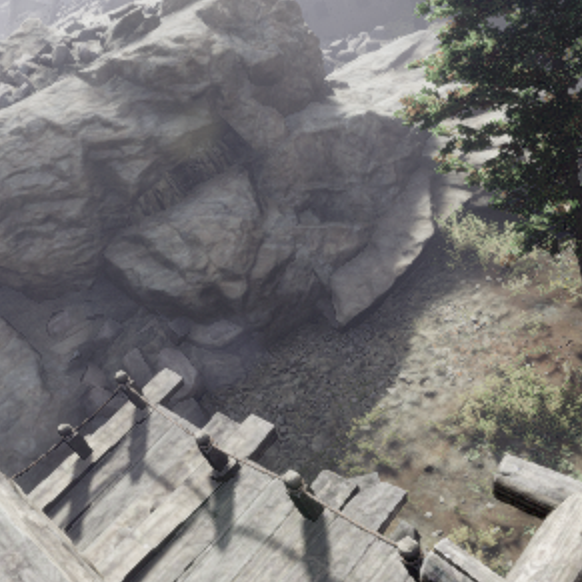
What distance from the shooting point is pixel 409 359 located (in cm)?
1316

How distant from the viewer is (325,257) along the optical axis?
14.9 metres

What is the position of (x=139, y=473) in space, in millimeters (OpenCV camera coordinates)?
(-2260, 2598, 9373)

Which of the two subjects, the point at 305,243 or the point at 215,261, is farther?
the point at 305,243

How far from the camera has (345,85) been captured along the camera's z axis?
69.4ft

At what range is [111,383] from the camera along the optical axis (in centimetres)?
1407

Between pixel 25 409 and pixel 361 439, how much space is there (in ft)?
23.1

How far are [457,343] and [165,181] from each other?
7.38 m

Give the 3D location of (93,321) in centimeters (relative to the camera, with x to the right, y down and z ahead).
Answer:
(-481, 68, 1500)

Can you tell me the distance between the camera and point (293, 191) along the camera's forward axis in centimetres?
1564

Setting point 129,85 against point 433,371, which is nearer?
point 433,371

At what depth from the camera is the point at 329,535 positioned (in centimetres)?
749

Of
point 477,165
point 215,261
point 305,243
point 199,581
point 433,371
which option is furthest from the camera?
point 477,165

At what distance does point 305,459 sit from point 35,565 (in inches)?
298

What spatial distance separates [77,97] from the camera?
48.6 feet

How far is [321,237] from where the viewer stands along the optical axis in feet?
49.5

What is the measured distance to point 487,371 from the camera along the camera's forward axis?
40.5 ft

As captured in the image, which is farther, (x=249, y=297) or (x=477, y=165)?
(x=477, y=165)

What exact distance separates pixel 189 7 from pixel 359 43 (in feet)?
38.8

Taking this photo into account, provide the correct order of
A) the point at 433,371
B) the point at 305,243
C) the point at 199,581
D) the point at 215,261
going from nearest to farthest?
the point at 199,581
the point at 433,371
the point at 215,261
the point at 305,243

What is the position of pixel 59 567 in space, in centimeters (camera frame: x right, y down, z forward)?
(-174, 201, 475)

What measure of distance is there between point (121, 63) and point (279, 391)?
345 inches

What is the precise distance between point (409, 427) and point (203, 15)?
1117 cm
